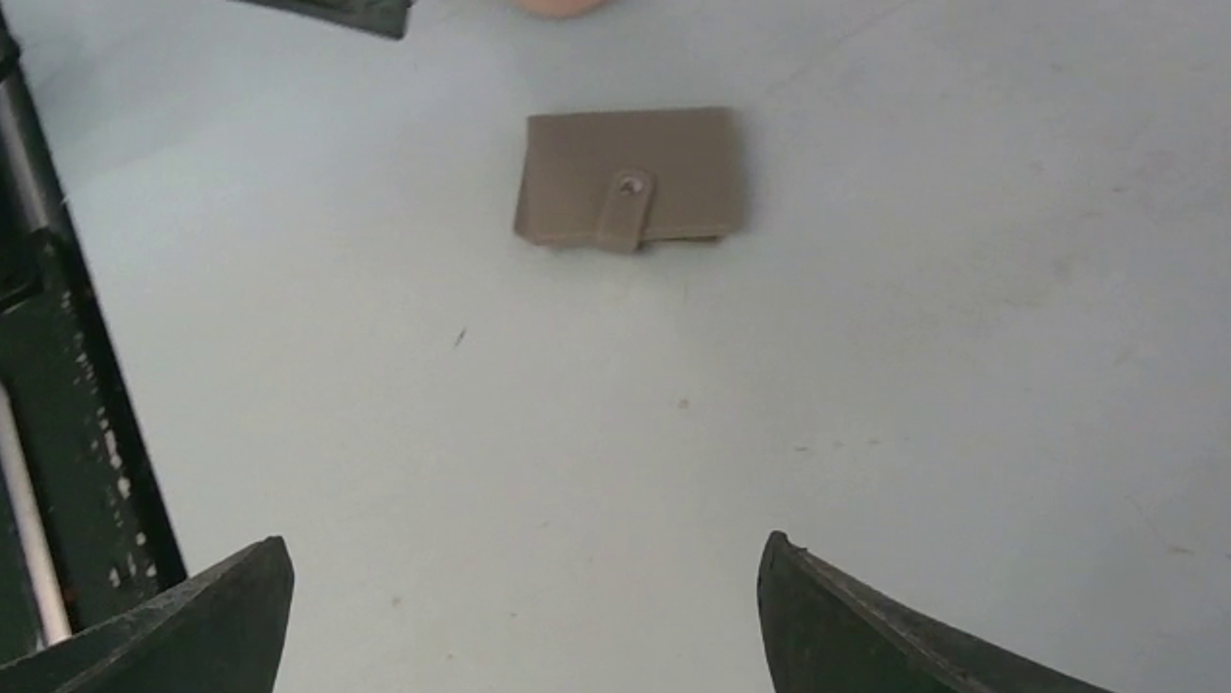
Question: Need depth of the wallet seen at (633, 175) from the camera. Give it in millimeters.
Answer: Roughly 413 millimeters from the viewpoint.

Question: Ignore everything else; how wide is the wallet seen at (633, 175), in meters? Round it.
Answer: That'd be about 0.11 meters.

